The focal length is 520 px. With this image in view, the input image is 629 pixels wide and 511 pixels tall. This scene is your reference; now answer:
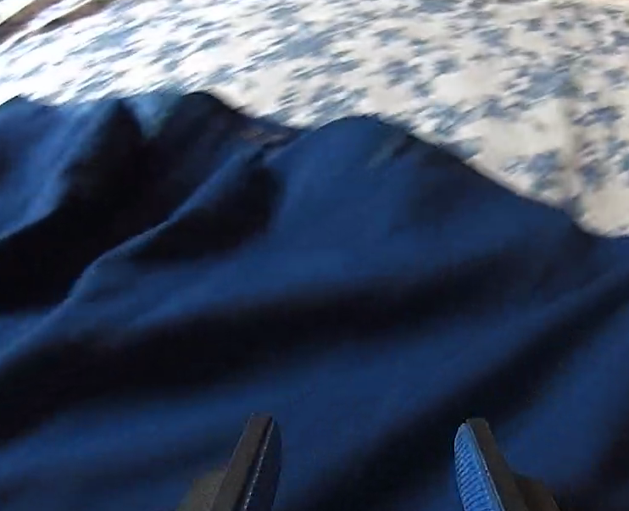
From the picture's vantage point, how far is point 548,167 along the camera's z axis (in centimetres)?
31.4

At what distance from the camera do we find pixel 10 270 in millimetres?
213

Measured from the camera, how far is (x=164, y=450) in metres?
0.164

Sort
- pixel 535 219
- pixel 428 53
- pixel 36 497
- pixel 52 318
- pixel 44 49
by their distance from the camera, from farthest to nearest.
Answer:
pixel 44 49 → pixel 428 53 → pixel 535 219 → pixel 52 318 → pixel 36 497

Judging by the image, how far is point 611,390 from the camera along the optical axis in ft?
0.497

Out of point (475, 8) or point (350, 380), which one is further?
point (475, 8)

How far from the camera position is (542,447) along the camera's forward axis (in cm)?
14.3

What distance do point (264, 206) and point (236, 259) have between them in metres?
0.048

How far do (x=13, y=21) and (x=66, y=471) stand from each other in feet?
2.185

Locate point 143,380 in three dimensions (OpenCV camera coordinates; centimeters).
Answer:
(-6.4, 4.5, 18.2)

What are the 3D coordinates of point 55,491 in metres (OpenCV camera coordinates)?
(-0.091, 0.078, 0.150)

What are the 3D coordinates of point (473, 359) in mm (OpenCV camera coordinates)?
(57, 37, 178)

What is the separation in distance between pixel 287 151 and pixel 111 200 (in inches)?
4.30

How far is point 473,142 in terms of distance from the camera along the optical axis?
0.336 metres

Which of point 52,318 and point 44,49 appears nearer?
point 52,318

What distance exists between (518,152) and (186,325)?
24.7 cm

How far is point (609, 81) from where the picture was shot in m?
0.411

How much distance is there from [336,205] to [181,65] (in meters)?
0.264

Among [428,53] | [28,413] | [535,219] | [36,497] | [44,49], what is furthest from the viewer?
[44,49]

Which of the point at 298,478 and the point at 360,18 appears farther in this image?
the point at 360,18

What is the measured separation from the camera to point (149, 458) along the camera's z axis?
0.529 feet

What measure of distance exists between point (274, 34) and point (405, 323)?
0.386 meters

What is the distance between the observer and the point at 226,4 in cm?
56.5
